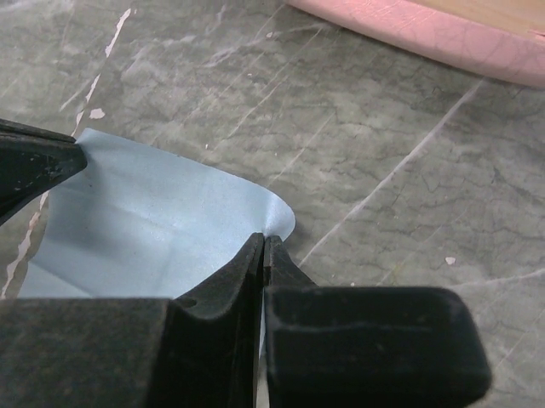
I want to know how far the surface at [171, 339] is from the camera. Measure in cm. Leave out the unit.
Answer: 3.6
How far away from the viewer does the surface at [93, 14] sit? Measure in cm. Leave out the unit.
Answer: 19.3
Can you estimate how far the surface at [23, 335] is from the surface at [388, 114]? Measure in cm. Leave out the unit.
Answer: 16.9
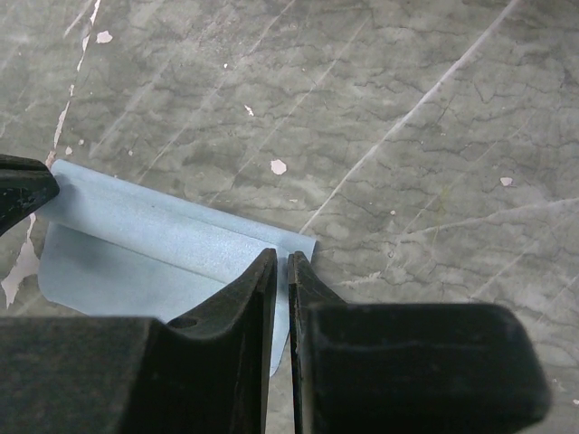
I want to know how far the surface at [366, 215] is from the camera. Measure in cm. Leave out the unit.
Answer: 15.8
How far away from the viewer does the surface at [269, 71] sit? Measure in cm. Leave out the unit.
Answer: 16.4
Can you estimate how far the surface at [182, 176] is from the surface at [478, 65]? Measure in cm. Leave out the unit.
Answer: 14.1
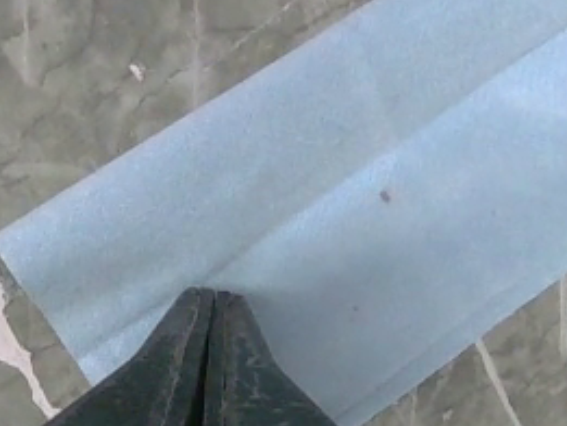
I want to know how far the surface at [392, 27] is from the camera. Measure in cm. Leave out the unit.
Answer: 15.9
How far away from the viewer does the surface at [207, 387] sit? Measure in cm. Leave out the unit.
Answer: 10.3
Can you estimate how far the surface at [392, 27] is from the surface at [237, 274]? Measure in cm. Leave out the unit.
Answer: 5.4
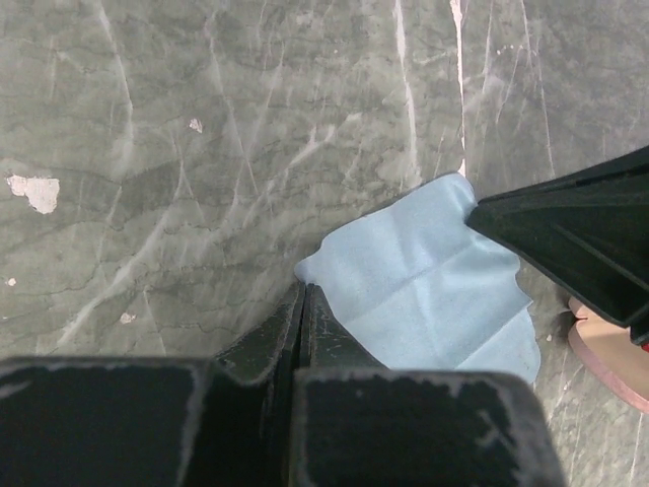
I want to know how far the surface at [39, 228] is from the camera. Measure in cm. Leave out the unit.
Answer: 11.8
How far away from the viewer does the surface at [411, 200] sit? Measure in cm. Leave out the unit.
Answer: 18.6
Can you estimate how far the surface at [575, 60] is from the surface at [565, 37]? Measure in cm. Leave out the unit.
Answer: 1.7
